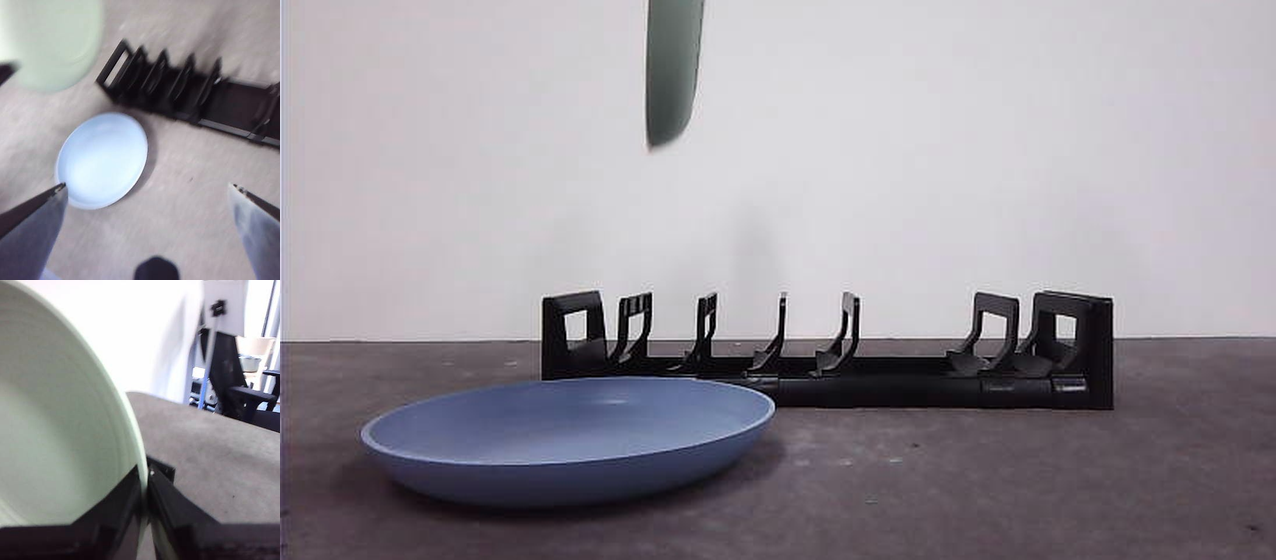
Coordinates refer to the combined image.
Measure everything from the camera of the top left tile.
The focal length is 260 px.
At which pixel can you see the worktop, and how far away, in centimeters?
(196, 204), 43.5 centimeters

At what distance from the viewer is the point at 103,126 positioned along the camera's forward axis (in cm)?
56.7

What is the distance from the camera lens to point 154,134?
0.53m

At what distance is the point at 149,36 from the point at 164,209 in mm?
425

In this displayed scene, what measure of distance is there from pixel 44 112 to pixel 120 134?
0.24 m

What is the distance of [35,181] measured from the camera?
23.05 inches

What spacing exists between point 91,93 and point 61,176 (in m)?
0.21

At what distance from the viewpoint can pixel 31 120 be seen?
67.5cm

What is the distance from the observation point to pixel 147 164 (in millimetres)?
503

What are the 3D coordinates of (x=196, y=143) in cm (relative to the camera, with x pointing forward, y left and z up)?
(48.2, -10.4, -0.7)

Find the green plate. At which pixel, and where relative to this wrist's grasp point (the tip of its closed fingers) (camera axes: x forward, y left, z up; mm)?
(47, 41), offset (197, 121, 147)

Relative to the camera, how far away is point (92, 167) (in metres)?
0.54

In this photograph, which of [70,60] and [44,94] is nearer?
[70,60]

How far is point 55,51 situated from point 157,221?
0.31 metres

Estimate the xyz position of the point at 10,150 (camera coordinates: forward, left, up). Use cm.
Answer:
(65.5, 31.1, -2.5)

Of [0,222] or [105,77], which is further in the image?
[105,77]

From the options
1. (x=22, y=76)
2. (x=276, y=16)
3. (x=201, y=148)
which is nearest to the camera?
(x=22, y=76)

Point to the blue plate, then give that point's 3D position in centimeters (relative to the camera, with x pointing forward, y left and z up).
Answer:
(102,160), at (54.2, 7.7, -4.2)

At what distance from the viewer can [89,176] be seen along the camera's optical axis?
0.54 metres

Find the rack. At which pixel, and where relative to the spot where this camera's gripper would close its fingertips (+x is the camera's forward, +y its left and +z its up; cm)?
[212, 96], offset (36.8, -13.3, 11.0)

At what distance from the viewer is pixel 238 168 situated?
0.43 metres
